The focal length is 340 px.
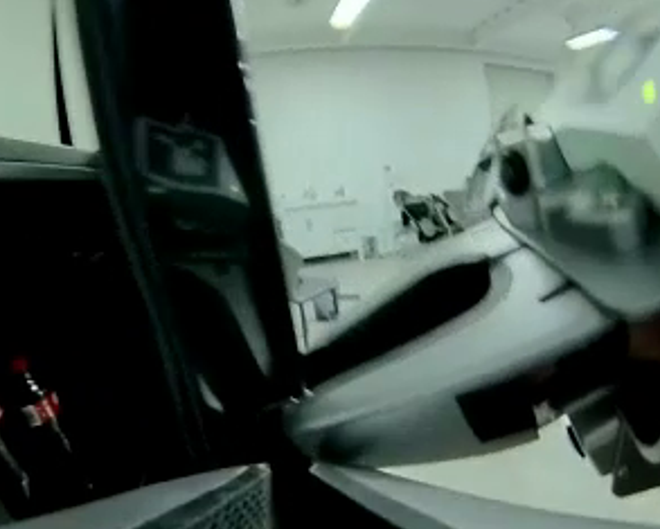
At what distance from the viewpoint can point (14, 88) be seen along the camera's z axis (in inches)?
37.21

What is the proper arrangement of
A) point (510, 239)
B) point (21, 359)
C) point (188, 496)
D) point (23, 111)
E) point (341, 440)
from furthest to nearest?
point (23, 111) > point (21, 359) > point (510, 239) > point (341, 440) > point (188, 496)

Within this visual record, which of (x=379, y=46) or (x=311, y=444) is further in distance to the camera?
(x=379, y=46)

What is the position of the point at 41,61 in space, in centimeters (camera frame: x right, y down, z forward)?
(-127.0, -97.8, 112.7)

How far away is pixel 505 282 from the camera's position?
0.395 feet

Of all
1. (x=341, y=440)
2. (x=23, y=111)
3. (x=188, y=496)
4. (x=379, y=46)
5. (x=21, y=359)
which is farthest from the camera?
(x=379, y=46)

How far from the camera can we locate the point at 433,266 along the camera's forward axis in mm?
149

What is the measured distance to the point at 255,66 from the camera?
12.512 feet

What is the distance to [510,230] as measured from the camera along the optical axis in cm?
14.0

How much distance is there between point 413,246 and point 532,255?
397.0cm

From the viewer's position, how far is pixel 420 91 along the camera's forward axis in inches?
169.98

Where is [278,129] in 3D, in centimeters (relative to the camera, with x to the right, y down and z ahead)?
(-59.7, -164.1, 396.8)

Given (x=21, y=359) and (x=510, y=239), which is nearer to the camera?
(x=510, y=239)

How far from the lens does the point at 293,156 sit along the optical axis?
405.1cm

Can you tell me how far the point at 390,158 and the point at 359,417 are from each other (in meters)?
4.514

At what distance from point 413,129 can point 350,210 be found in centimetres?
141.6

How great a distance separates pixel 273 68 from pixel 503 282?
4.515 meters

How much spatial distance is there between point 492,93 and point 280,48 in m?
3.014

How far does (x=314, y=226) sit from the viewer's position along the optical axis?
4061 millimetres

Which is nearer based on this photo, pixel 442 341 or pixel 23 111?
pixel 442 341

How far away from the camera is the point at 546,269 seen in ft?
0.380

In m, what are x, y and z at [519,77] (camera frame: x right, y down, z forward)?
(2.901, -2.867, 4.659)

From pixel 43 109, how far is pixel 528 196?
183.5 centimetres
